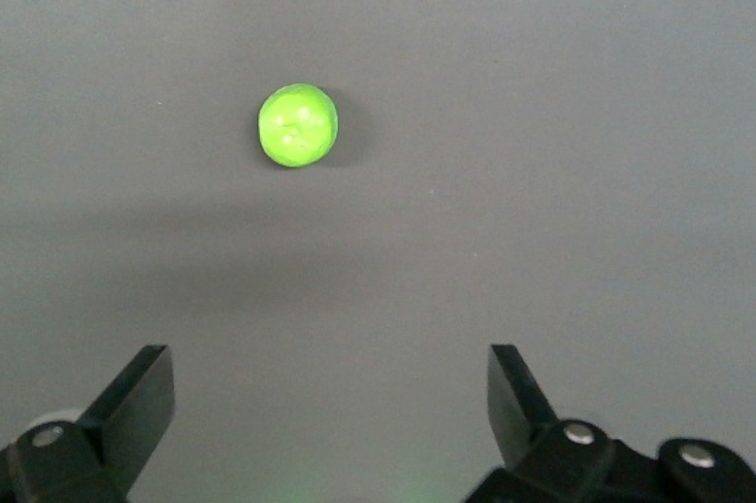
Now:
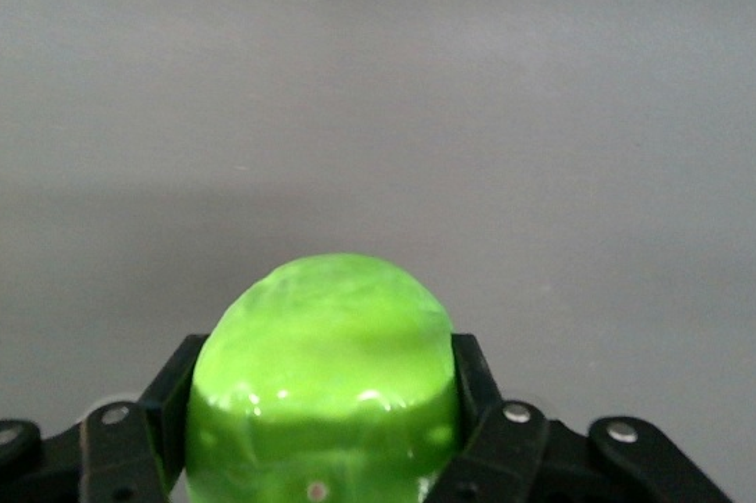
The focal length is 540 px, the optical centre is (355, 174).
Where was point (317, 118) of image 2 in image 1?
[220, 55]
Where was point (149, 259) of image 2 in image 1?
[85, 189]
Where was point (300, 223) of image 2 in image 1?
[214, 148]
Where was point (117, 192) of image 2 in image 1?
[51, 131]
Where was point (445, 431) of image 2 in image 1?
moved
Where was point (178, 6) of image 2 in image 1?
out of view
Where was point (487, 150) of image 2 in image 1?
[368, 75]
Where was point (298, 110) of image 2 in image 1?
[202, 49]
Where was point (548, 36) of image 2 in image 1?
out of view
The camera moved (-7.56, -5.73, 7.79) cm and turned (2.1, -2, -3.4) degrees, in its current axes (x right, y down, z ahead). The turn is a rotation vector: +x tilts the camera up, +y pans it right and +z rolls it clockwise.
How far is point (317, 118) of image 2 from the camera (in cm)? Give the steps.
Match in image 1: (220, 55)
Lens distortion: small
With the camera's turn undone = (220, 55) rotated by (-2.1, 2, 3.4) degrees = (247, 69)
Parallax in x = 247 - 317 = -70 px
Pixels from centre = 247 - 355 = -108 px
Depth = (focal length × move right - pixels from centre × move ahead) / parallax = (540 × (-7.56) - (-108) × 7.79) / (-70) = (-4082.4 - (-841.32)) / (-70) = -3241.08 / (-70) = 46.3 cm
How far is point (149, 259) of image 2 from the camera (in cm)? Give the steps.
Match in image 1: (85, 189)
Lens distortion: small
With the camera's turn undone = (85, 189) rotated by (-2.1, 2, 3.4) degrees = (107, 193)
Parallax in y = 193 - 259 = -66 px
Pixels from centre = 193 - 174 = 19 px
Depth = (focal length × move down - pixels from centre × move ahead) / parallax = (540 × (-5.73) - 19 × 7.79) / (-66) = (-3094.2 - 148.01) / (-66) = -3242.21 / (-66) = 49.1 cm
